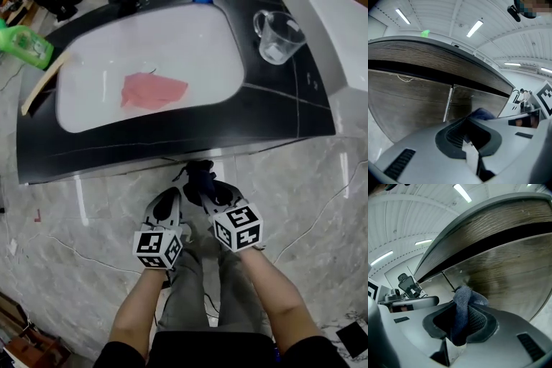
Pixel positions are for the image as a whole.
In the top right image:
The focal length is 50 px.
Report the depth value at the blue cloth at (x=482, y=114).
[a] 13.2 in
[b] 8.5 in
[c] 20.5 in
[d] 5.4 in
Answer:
d
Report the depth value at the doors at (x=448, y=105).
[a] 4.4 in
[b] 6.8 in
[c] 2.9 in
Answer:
b
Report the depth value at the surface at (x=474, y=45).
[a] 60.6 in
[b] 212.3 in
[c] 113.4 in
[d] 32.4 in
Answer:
c
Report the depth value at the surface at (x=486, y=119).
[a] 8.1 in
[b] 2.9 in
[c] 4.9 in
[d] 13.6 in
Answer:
c
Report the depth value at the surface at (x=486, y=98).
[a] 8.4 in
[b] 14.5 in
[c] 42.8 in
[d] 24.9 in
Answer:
a
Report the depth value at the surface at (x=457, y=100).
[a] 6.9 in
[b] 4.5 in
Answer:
a
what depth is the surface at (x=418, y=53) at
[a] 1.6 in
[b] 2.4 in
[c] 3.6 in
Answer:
c
